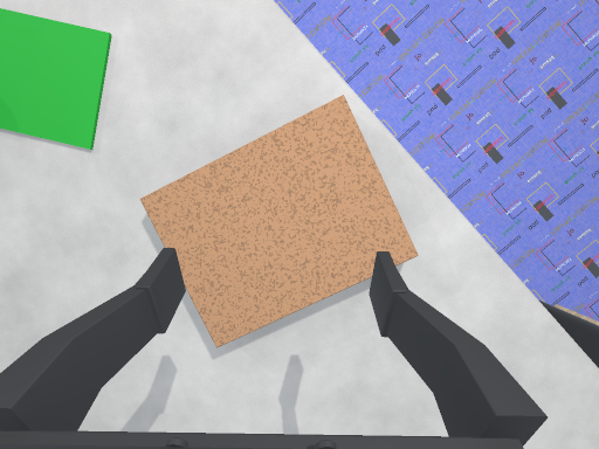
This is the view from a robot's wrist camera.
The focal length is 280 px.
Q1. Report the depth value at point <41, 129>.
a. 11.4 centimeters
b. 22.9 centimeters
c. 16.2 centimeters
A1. b

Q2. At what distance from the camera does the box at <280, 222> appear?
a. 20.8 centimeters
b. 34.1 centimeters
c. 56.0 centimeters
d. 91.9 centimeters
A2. a

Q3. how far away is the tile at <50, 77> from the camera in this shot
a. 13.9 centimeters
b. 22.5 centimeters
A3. b

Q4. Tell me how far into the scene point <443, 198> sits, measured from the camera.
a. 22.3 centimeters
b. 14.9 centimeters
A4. a

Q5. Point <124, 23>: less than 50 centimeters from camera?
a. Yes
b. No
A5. a

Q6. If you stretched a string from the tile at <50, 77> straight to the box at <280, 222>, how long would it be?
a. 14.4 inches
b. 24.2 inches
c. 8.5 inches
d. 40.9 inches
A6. c

